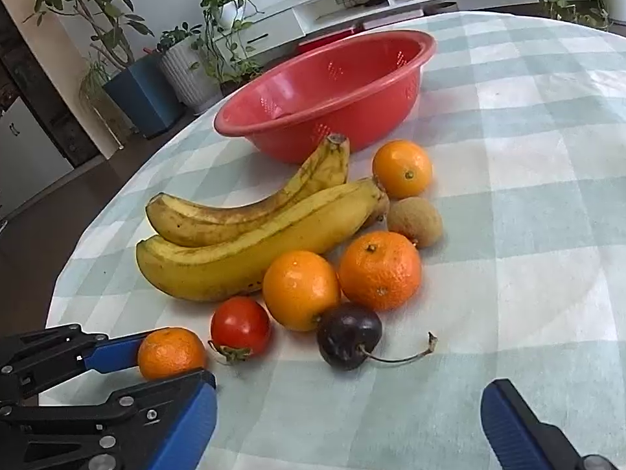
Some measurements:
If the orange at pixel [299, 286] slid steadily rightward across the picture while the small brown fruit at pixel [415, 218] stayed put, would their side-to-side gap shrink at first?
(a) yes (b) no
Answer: a
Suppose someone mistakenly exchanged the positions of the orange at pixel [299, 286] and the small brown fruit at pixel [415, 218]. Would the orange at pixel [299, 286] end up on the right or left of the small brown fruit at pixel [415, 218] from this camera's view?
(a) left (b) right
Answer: b
